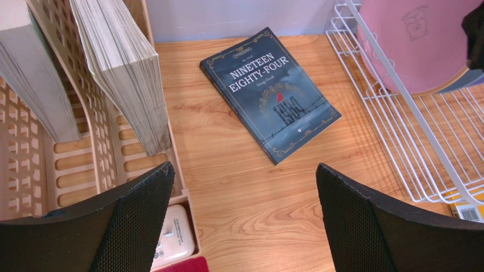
Could you tell me how far to the left or right the small white adapter located at (x=170, y=238) is from the fingers? Use a full sentence.

The lateral offset of the small white adapter located at (x=170, y=238) from the gripper fingertips is 78 mm to the left.

How big is the sideways gap from the hand to the pink plate located at (x=420, y=45), and which way? Use a full sentence.

Lining my fingers up with the pink plate located at (x=420, y=45) takes a sideways move of 267 mm to the right.

How deep is the pink plate located at (x=420, y=45) relative to the fingertips, in the gripper's pointing direction? Use a full sentence.

Along the tool axis, the pink plate located at (x=420, y=45) sits beyond the tool tip by 268 mm.

